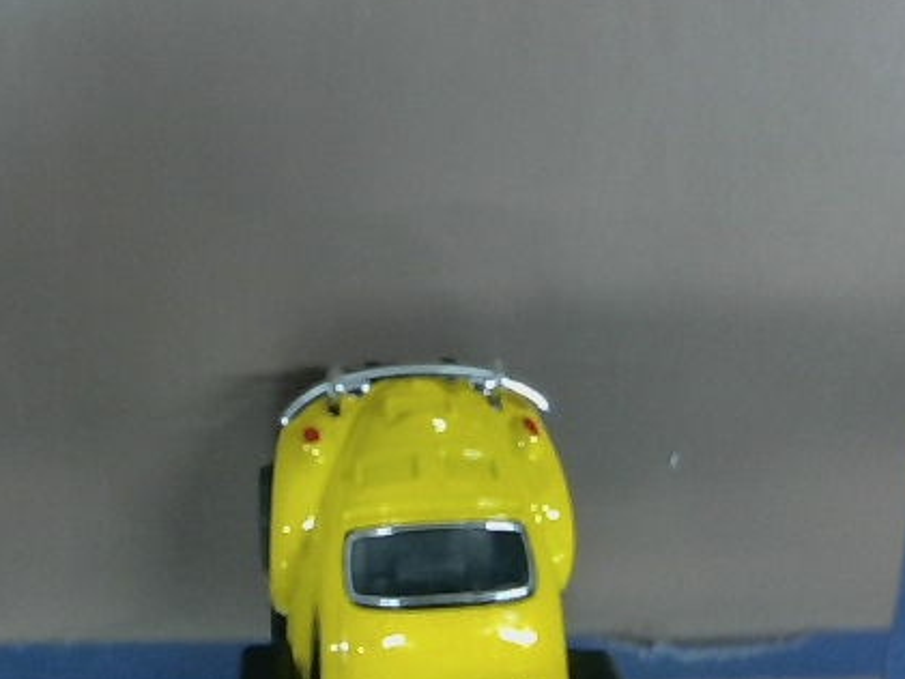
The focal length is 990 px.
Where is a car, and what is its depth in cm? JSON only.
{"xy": [418, 488], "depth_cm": 14.0}
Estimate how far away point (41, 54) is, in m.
0.155
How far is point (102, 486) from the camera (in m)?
0.176
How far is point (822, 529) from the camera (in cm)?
18.6
